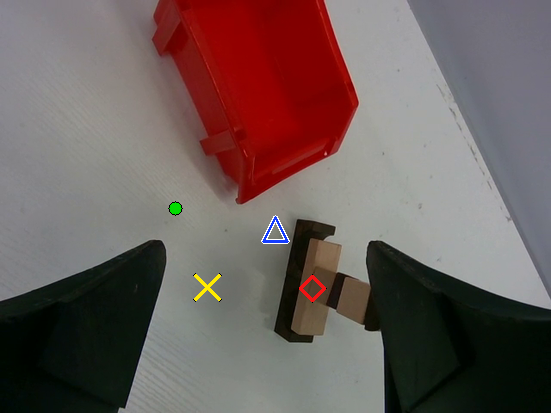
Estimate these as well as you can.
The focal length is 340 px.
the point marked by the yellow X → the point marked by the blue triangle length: 8.8 centimeters
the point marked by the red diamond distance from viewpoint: 31.7 centimeters
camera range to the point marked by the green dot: 29.1 centimeters
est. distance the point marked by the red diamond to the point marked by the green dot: 14.5 centimeters
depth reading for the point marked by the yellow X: 30.9 centimeters
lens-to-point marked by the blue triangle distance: 34.4 centimeters
